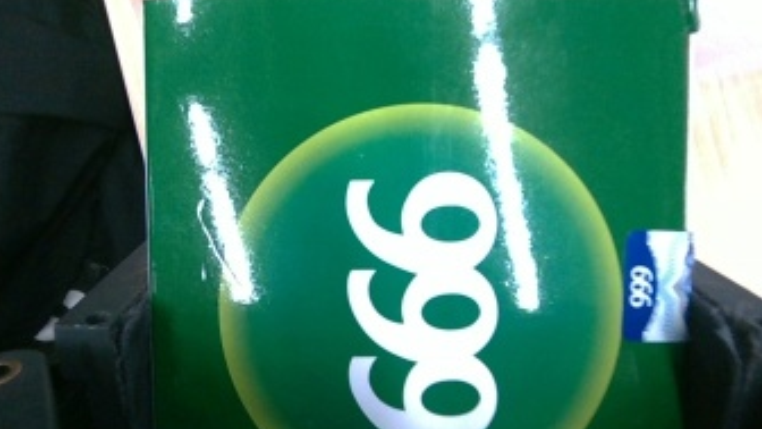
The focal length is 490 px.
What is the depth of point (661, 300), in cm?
7.0
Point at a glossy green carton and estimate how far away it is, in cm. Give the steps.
Position in the image: (418, 139)
Endpoints: (150, 239), (627, 239)
Size in the image = 627 − 150 = 477 px
Actual size ≈ 6.7 cm
Depth = focal length × actual size ÷ size in the image = 490 × 6.7 ÷ 477 = 6.9 cm
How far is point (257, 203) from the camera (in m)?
0.068
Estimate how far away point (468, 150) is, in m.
0.067
